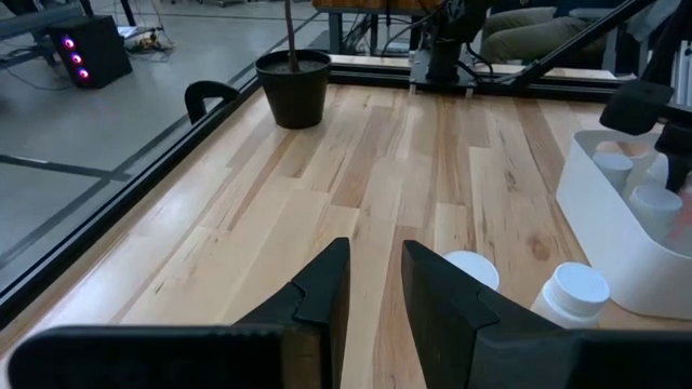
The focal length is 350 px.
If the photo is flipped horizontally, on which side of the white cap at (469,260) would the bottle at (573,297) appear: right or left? left
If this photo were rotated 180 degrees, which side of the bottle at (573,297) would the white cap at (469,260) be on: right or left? right
